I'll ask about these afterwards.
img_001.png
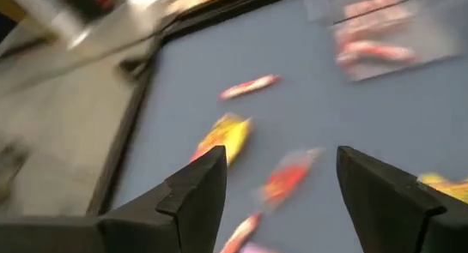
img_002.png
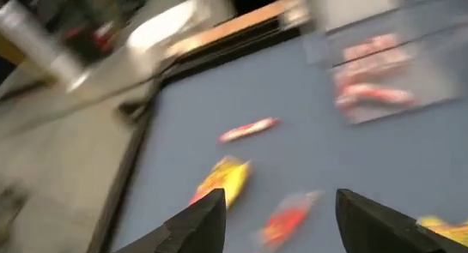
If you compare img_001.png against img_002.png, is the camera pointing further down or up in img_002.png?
up
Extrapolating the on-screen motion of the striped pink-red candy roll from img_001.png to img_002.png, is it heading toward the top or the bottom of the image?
the bottom
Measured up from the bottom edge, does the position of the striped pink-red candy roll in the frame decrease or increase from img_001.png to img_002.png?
decrease
